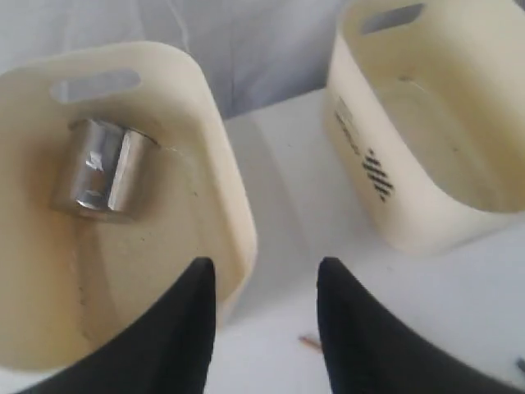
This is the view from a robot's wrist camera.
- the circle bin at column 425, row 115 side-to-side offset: right: 198 mm
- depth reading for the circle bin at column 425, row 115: 493 mm
